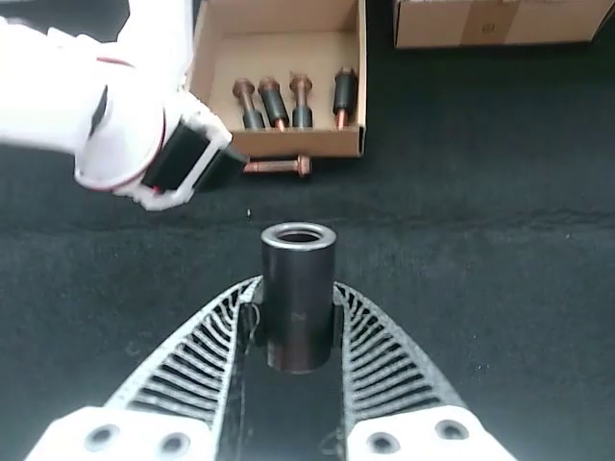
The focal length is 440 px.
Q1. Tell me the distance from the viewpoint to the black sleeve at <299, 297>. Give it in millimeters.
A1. 114 mm

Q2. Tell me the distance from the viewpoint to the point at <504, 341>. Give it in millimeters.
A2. 293 mm

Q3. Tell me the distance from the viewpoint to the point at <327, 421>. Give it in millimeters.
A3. 286 mm

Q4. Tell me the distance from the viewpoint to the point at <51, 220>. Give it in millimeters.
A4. 381 mm

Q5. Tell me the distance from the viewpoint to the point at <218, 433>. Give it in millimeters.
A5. 77 mm

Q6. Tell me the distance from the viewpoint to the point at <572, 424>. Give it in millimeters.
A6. 265 mm

